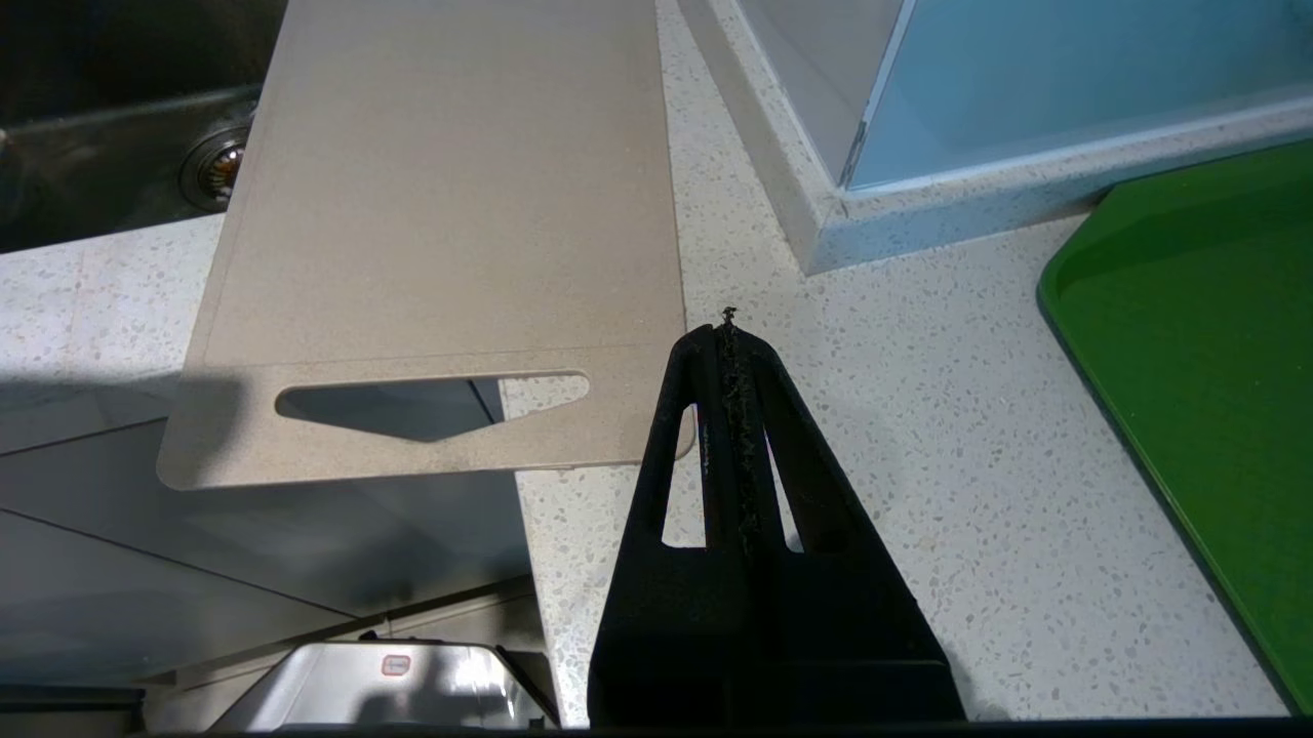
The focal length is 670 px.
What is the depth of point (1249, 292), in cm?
36.4
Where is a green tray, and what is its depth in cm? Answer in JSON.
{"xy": [1178, 278], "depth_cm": 36.9}
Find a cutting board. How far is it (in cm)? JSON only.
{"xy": [448, 247], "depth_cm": 36.8}
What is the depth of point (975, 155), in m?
0.34
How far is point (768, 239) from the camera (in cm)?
37.5
